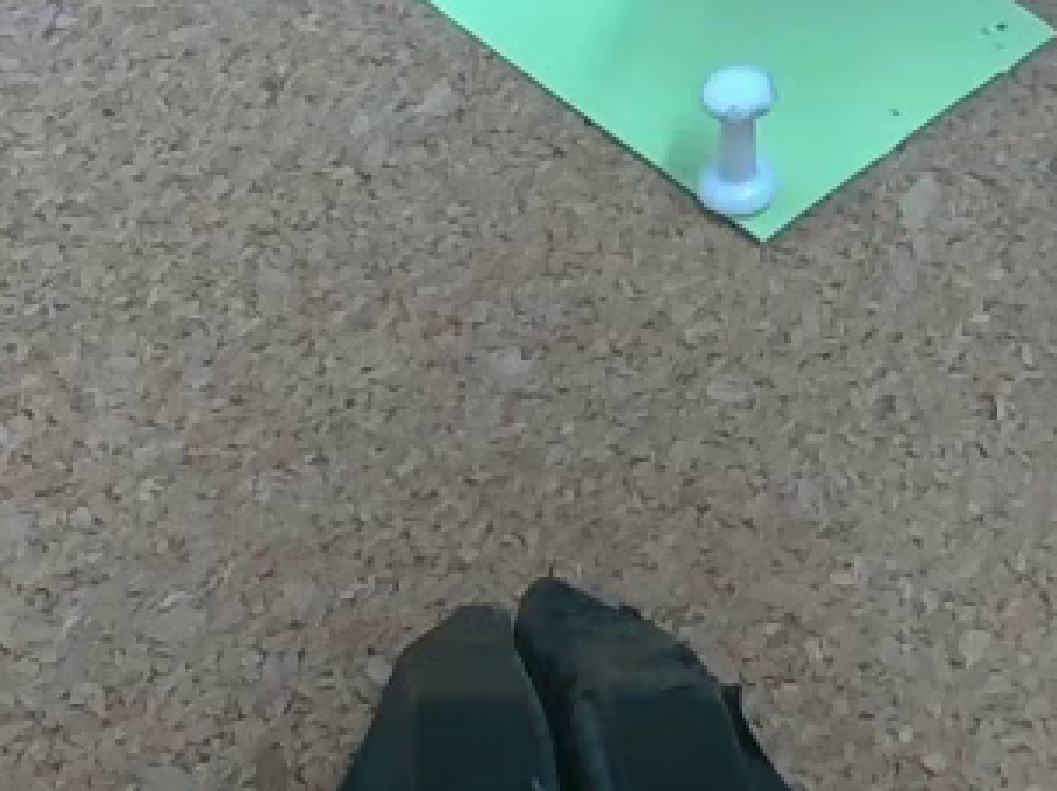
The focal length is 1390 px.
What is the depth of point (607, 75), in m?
0.146
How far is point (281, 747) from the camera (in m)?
0.103
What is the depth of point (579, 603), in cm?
10.1
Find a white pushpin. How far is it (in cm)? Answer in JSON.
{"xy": [740, 92], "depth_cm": 12.6}
